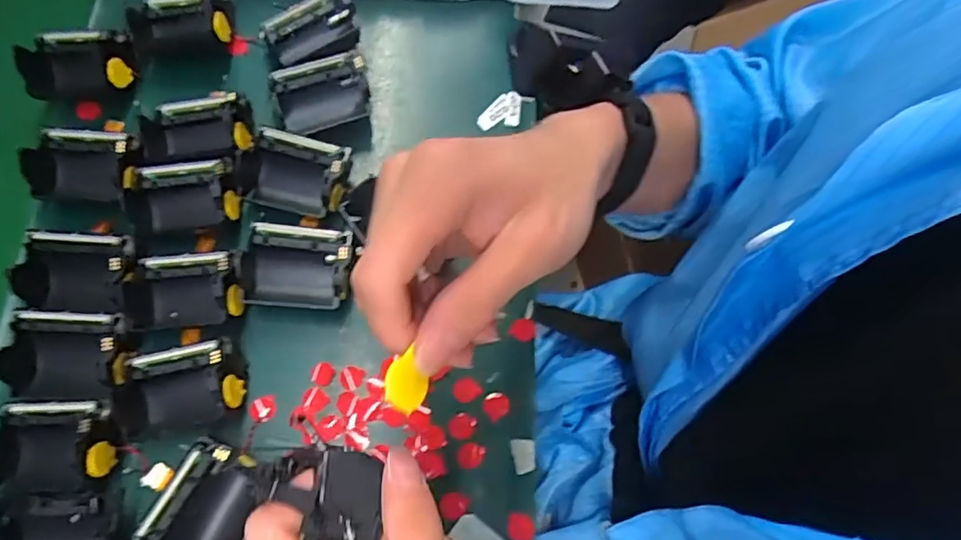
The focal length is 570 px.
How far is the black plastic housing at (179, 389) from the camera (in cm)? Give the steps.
Edges: (112, 399), (248, 379)
Actual size ≈ 8.4 cm
Size in the image = √((248 − 112)² + (399 − 379)²) = 137 px
Distance = focal length × actual size ÷ size in the image = 570 × 8.4 ÷ 137 = 34.9 cm
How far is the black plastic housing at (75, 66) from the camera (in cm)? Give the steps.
Edges: (16, 70), (138, 63)
Actual size ≈ 9.1 cm
Size in the image = √((138 − 16)² + (70 − 63)²) = 122 px
Distance = focal length × actual size ÷ size in the image = 570 × 9.1 ÷ 122 = 42.5 cm
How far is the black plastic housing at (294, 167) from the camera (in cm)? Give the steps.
Edges: (240, 163), (348, 190)
Actual size ≈ 7.8 cm
Size in the image = √((348 − 240)² + (190 − 163)²) = 111 px
Distance = focal length × actual size ÷ size in the image = 570 × 7.8 ÷ 111 = 40.1 cm
